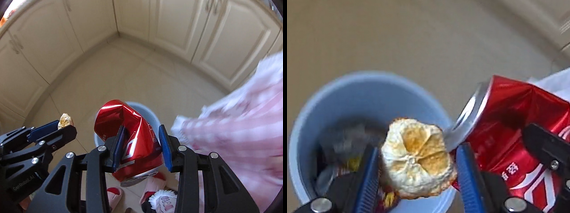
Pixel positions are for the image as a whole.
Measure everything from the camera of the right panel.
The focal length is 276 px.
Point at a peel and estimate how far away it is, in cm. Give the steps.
Pixel: (416, 160)
Opposite edges: (415, 119), (420, 197)
Span in pixels = √((420 − 415)² + (197 − 119)²) = 78 px
Real span ≈ 3.6 cm
Depth = focal length × real span / span in pixels = 276 × 3.6 / 78 = 12.7 cm
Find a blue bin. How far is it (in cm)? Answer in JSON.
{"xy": [307, 143], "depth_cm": 36.5}
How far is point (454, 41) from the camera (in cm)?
83.5
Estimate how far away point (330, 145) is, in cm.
48.7
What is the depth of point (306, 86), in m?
0.621
